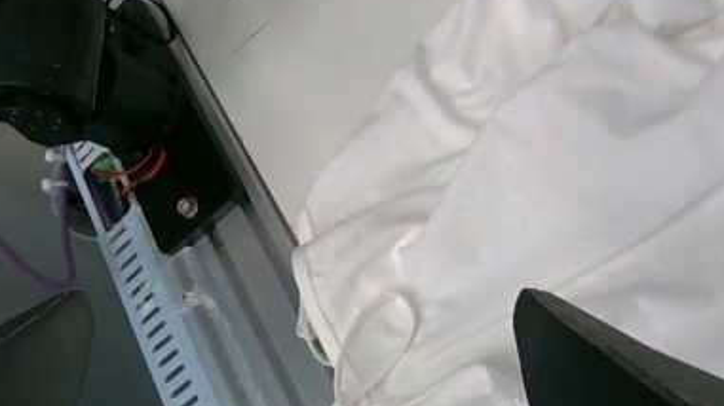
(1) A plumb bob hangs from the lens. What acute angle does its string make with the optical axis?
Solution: around 32 degrees
